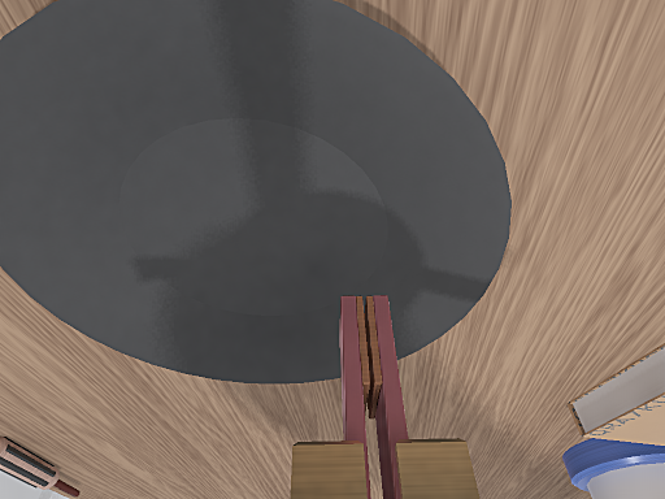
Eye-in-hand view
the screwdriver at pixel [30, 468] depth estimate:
0.29 m.
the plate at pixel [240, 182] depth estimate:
0.12 m.
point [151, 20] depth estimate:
0.08 m.
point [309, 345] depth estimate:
0.18 m.
